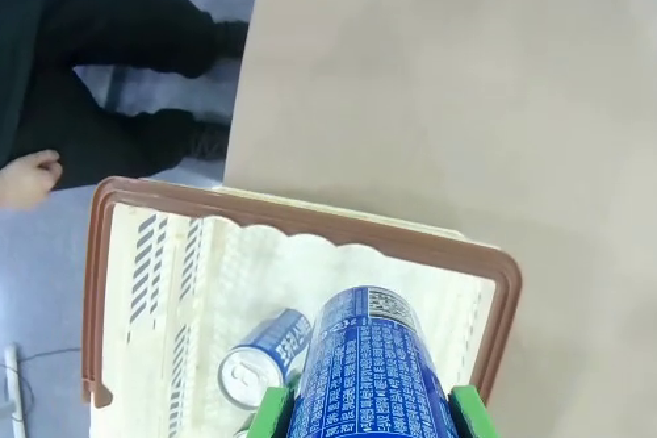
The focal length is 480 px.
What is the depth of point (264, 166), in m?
0.448
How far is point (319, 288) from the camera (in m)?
0.459
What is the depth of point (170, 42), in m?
0.858
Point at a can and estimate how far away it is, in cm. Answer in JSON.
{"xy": [256, 366], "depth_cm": 34.0}
